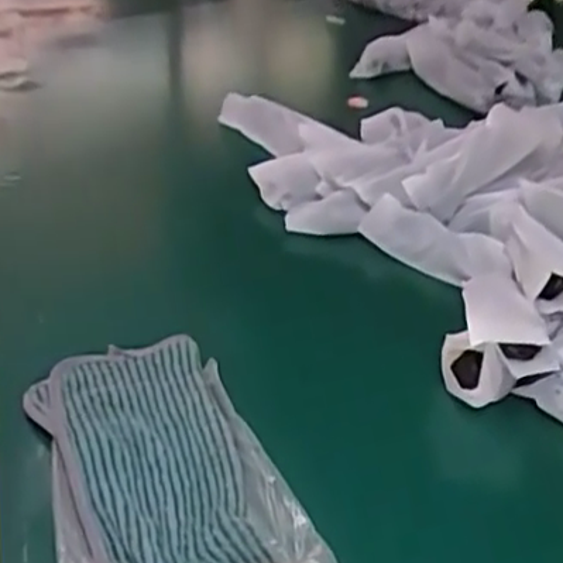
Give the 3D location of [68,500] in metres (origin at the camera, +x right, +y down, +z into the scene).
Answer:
(-0.124, 0.127, 0.487)

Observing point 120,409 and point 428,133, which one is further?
point 428,133

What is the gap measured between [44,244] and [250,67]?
2.101 feet

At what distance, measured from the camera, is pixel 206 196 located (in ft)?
2.75

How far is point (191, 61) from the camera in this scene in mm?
1353

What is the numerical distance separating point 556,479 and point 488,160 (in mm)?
308

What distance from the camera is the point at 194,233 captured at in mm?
834

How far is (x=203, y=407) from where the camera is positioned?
21.57 inches

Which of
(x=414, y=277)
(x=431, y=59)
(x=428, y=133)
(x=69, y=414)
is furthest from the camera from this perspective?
(x=431, y=59)

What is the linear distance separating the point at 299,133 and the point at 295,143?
12mm

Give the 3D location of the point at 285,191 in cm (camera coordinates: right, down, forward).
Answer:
(0.4, -8.0, 76.1)

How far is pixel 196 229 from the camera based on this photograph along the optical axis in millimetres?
830

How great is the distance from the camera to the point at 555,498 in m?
0.53

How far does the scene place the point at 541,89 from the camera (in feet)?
3.00

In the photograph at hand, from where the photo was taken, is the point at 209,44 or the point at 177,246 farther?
the point at 209,44

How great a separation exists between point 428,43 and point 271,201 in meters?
0.37

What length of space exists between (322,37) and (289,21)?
0.06 m

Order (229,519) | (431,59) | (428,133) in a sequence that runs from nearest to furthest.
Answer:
(229,519)
(428,133)
(431,59)

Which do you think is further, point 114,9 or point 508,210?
point 114,9

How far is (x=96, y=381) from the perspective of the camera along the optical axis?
1.872 ft

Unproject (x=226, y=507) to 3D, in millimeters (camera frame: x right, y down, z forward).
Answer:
(-32, 130, 485)

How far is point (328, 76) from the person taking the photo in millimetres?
1341

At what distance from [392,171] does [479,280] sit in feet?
0.45
